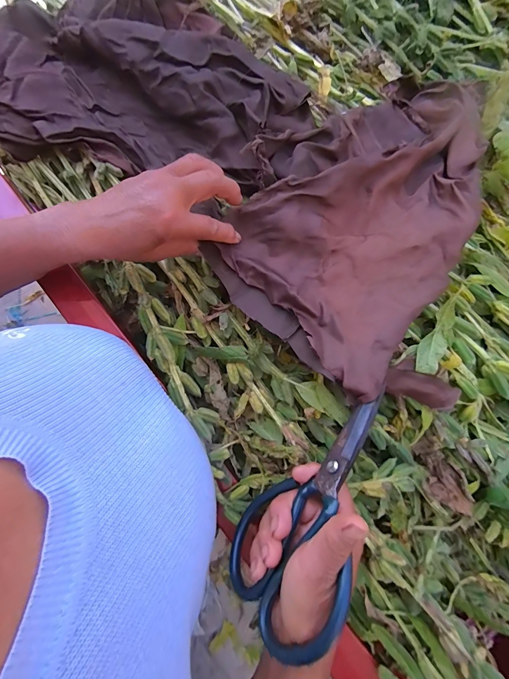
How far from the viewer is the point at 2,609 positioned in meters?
0.156

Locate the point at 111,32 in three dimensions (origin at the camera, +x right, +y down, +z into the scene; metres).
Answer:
(-0.170, -0.367, 0.338)

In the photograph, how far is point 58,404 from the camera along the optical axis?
0.729 feet

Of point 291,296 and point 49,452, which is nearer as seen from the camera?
point 49,452

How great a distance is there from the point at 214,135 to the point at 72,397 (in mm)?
297

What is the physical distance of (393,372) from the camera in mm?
300

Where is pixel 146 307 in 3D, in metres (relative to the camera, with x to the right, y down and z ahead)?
(-0.112, -0.037, 0.322)

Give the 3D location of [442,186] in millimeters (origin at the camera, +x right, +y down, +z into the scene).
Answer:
(204, -170, 333)

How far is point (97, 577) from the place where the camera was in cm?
18.9

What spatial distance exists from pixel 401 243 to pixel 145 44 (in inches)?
14.01

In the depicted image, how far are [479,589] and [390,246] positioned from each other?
358mm

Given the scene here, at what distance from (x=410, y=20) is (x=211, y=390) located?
58.3 cm

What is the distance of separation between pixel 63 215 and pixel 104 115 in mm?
195

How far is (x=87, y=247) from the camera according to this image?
25.7 cm

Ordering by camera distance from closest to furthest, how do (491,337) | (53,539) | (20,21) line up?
(53,539) → (491,337) → (20,21)

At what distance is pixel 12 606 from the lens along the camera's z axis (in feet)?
0.522

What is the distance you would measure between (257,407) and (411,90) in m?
0.456

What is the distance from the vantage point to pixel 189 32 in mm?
318

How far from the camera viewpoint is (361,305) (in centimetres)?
29.6

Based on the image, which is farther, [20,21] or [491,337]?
[20,21]

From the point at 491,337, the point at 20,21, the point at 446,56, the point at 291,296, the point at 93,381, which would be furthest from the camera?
the point at 446,56

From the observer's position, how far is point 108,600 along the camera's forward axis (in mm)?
187

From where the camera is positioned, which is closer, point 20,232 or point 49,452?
point 49,452
